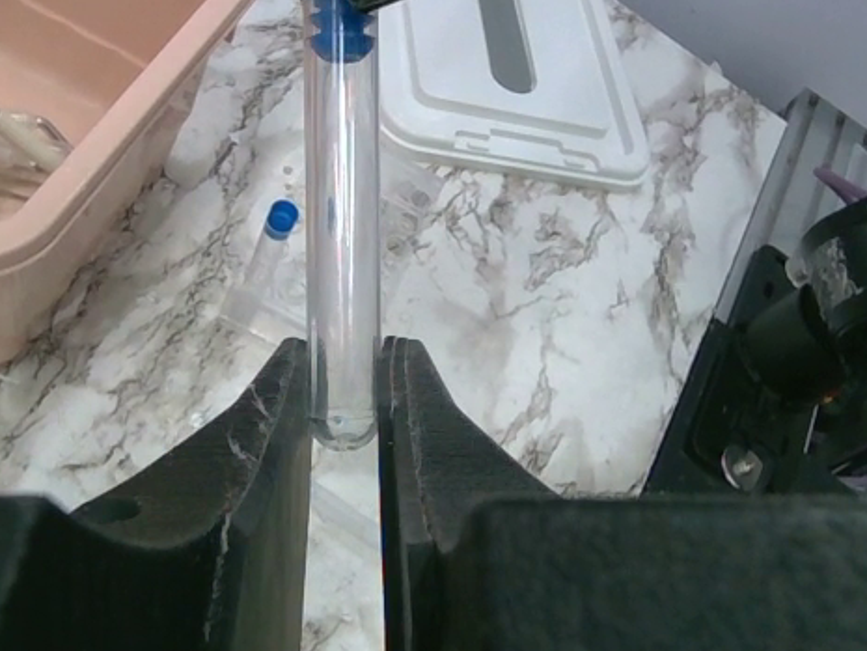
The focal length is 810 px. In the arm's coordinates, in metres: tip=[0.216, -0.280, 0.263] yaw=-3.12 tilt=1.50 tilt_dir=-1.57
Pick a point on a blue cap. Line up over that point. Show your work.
Blue cap: at (284, 209)
Going straight down, the gripper lands at: (354, 357)
Offset right in the picture: about 0.010 m (as if seen from straight overhead; perspective puts the point's pixel left of the landing spot)
Offset up in the picture: about 0.156 m
Picture right, in the arm's axes = (cos(yaw), sin(yaw)) = (cos(-3.12), sin(-3.12)) = (-1.000, -0.022)
Picture up, in the arm's axes = (-sin(yaw), cos(yaw)) = (0.022, -1.000)
Move = offset right * picture right + offset up * picture up = 0.010 * (-1.000, -0.022) + 0.156 * (0.022, -1.000) = (-0.007, -0.156) m
Target = tip + move = (0.216, -0.280) + (-0.007, -0.156) = (0.209, -0.436) m
Distance to move = sqrt((-0.007)^2 + (-0.156)^2) = 0.156 m
Lined up before moving (within 0.02 m)? 0.156 >= 0.02, so no
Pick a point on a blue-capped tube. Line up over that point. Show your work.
Blue-capped tube: at (338, 30)
Going straight down, the gripper lands at: (354, 357)
Offset right in the picture: about -0.016 m
Offset up in the picture: about 0.033 m
Picture right, in the arm's axes = (cos(yaw), sin(yaw)) = (cos(-3.12), sin(-3.12)) = (-1.000, -0.022)
Picture up, in the arm's axes = (-sin(yaw), cos(yaw)) = (0.022, -1.000)
Move = offset right * picture right + offset up * picture up = -0.016 * (-1.000, -0.022) + 0.033 * (0.022, -1.000) = (0.017, -0.033) m
Target = tip + move = (0.216, -0.280) + (0.017, -0.033) = (0.233, -0.313) m
Distance to move = sqrt(0.017^2 + (-0.033)^2) = 0.037 m
Lined up before moving (within 0.02 m)? 0.037 >= 0.02, so no
